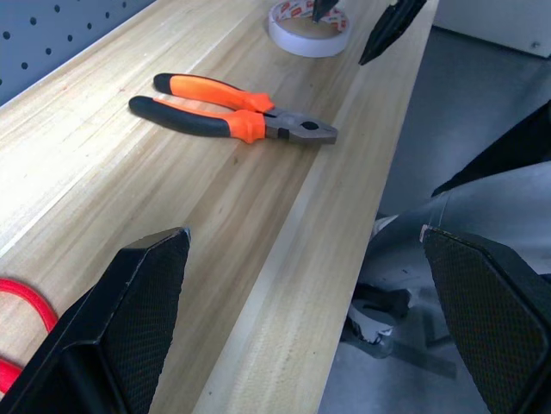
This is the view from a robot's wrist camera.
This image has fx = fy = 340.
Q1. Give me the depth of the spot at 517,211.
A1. 28 centimetres

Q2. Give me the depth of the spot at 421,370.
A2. 83 centimetres

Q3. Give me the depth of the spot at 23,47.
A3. 28 centimetres

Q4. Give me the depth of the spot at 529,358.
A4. 6 centimetres

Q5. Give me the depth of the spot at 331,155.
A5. 26 centimetres

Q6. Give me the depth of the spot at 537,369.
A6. 6 centimetres

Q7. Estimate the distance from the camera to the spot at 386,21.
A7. 28 centimetres

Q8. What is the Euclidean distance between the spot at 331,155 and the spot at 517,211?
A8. 17 centimetres

